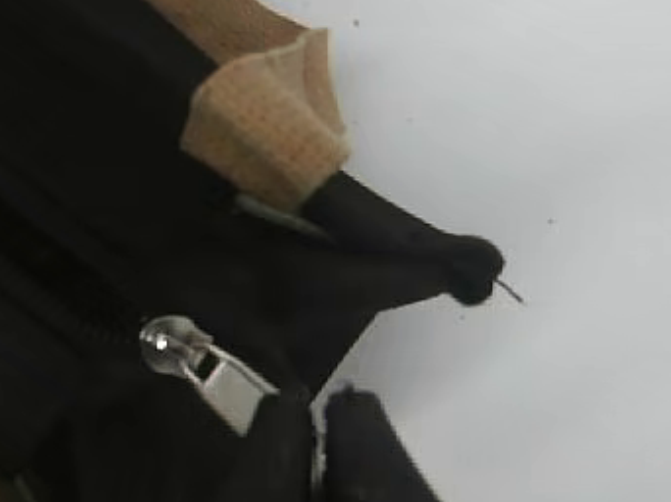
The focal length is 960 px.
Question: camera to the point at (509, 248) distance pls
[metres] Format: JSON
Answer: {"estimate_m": 0.351}

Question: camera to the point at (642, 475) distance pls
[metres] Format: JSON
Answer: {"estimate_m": 0.356}

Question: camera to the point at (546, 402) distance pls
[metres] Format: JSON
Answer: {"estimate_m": 0.353}

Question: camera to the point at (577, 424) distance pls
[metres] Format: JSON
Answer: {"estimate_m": 0.354}

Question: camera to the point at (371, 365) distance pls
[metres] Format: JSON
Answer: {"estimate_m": 0.346}

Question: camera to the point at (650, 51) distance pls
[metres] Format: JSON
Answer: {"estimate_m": 0.356}

